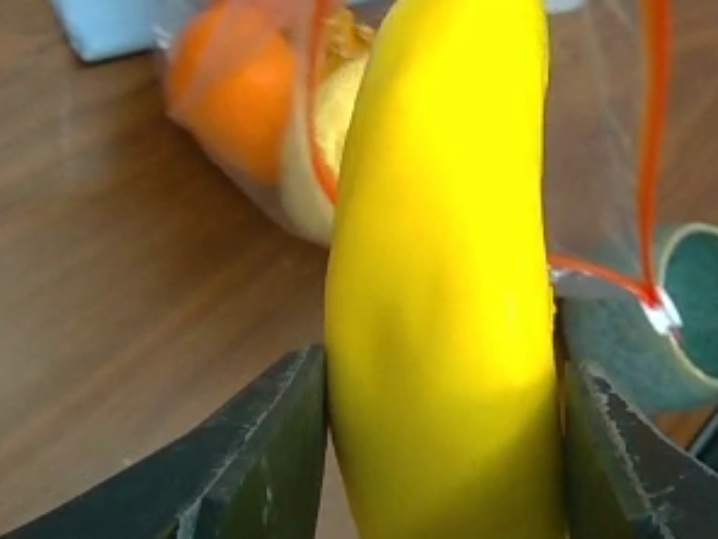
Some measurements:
Is the distance from the camera to the surface at x=445, y=297 greater than the distance to the surface at x=132, y=377? No
Can you tell how far the banana at x=432, y=156 is from the camera? (in centimeters) No need to be exact. Tell me briefly. About 14 cm from the camera.
Could you figure out which of the surface at x=704, y=481 and the surface at x=287, y=93 is farther away? Tell me briefly. The farther one is the surface at x=287, y=93.
By what amount is the surface at x=612, y=338 deeper than the surface at x=47, y=428? (in centimeters) No need to be exact. Tell me briefly. 10 cm behind.
Looking at this photo, what's the depth of the surface at x=442, y=430? (in centimeters) No need to be exact. Tell me briefly. Around 13 cm.
